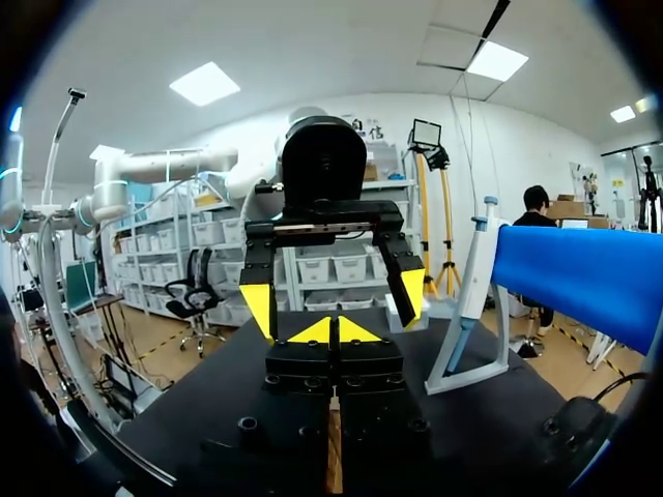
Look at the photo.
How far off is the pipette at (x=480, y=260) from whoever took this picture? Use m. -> Approximately 0.207 m.
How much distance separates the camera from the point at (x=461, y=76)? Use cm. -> 161.7 cm.
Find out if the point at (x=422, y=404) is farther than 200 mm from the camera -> Yes
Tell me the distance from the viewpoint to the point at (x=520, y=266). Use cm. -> 16.1 cm or so.
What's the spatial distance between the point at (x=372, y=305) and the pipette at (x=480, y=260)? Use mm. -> My estimate is 1969 mm.
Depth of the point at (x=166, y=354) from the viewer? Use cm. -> The camera is 140.0 cm from the point at (x=166, y=354).
